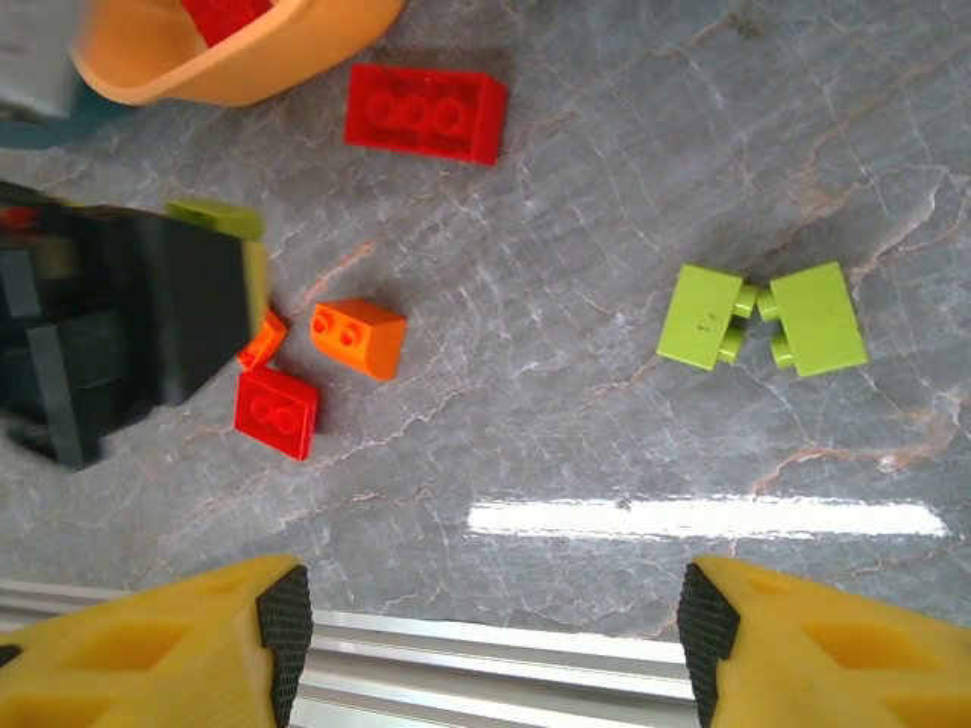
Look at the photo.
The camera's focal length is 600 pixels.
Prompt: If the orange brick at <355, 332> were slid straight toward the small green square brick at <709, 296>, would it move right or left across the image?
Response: Right.

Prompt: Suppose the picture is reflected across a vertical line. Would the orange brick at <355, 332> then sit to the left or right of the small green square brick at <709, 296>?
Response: Right.

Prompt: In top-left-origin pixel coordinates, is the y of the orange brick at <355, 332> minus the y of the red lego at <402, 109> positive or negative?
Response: Positive.

